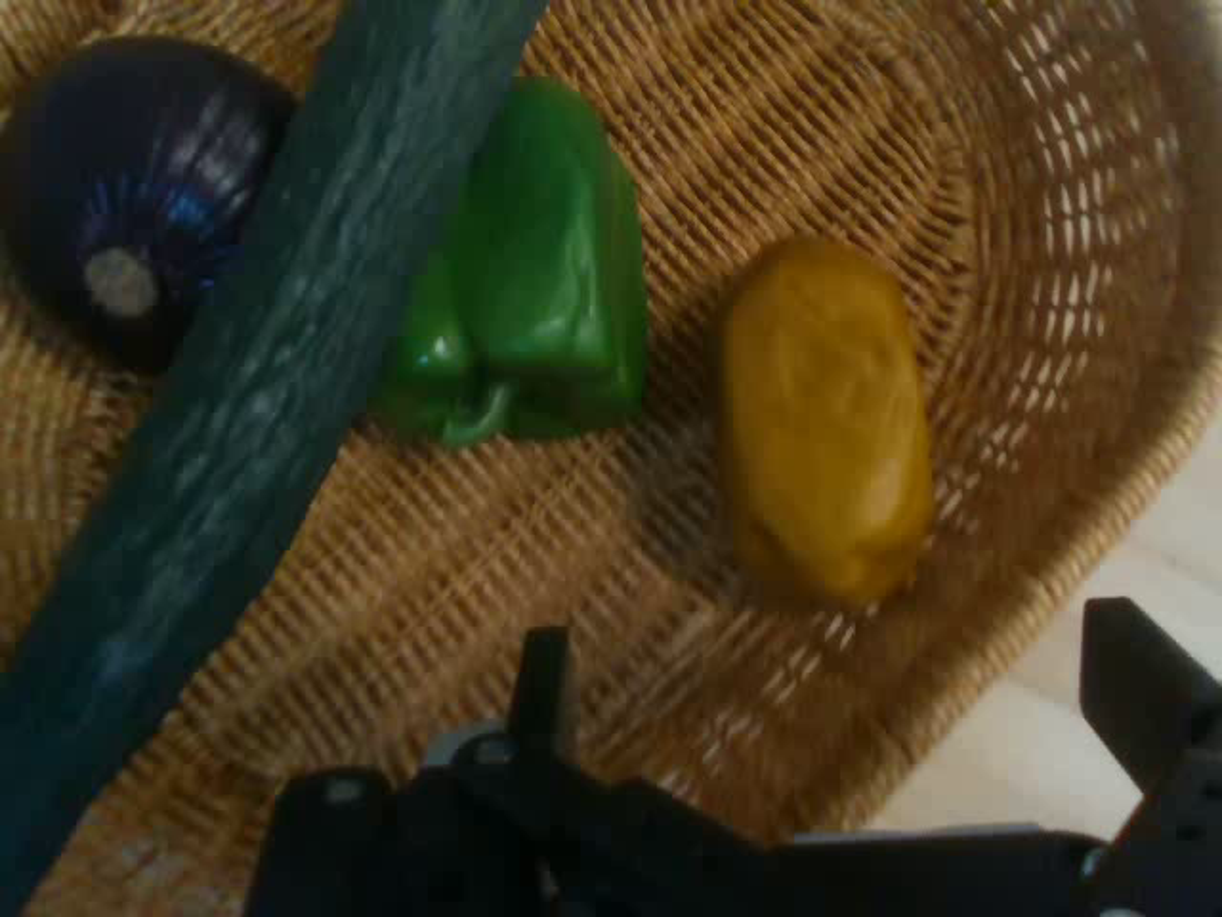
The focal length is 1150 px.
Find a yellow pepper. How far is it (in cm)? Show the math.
Location: (825, 425)
Endpoints: (811, 240), (835, 599)
Size in the image = √((835 - 811)² + (599 - 240)²) = 360 px
Actual size ≈ 8.4 cm
Distance from the camera = focal length × actual size / size in the image = 1150 × 8.4 / 360 = 26.8 cm
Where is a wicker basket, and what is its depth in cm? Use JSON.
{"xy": [1020, 151], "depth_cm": 32.3}
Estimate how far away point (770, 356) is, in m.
0.259
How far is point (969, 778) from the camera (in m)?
0.297
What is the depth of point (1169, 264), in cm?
27.6
